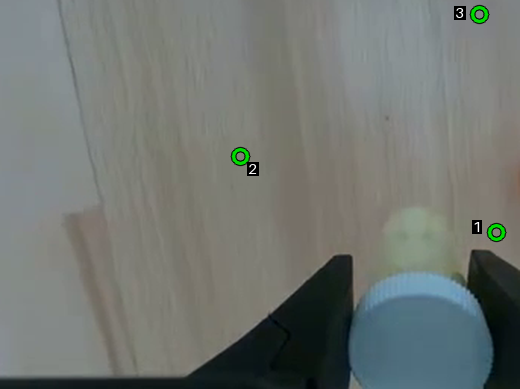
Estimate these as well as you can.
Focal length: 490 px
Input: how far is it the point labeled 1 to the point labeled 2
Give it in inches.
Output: about 3.5 inches
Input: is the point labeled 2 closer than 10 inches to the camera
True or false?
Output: true
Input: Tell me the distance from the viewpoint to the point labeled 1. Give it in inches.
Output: about 6.1 inches
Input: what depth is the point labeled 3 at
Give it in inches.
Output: about 5.8 inches
